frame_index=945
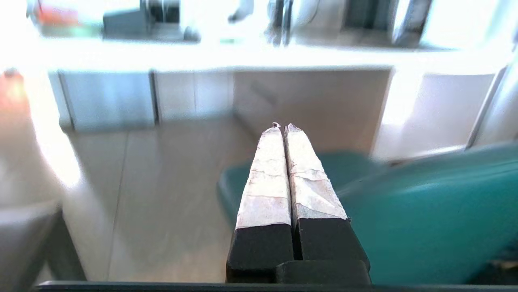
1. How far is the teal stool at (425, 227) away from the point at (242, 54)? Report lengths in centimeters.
~52.9cm
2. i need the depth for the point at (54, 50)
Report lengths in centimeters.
About 48.3cm.
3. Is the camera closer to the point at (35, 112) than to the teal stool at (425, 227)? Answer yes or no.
No.
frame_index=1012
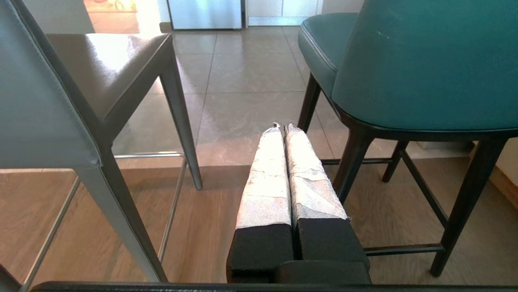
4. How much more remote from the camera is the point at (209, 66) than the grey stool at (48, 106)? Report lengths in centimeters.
About 150.0cm further away.
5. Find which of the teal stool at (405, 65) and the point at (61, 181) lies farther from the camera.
The more distant is the point at (61, 181).
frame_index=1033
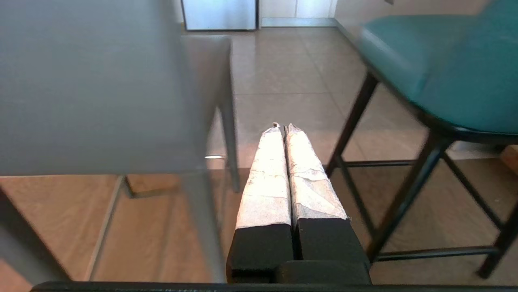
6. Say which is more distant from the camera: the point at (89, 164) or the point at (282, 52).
That would be the point at (282, 52).
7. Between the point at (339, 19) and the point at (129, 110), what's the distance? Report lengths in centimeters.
Close to 245.1cm.
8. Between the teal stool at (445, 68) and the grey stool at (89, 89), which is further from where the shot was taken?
The teal stool, I'd say.
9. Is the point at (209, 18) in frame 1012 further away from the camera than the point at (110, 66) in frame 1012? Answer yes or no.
Yes.
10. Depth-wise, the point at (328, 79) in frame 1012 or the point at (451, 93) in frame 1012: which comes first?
The point at (451, 93) in frame 1012 is nearer.
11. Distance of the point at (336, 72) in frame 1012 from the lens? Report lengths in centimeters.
Roughly 42.0cm from the viewpoint.
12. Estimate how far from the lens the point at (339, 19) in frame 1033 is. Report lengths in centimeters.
Depth: 230.0cm.
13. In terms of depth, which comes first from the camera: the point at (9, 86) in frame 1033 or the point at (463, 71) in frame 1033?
The point at (9, 86) in frame 1033, it seems.
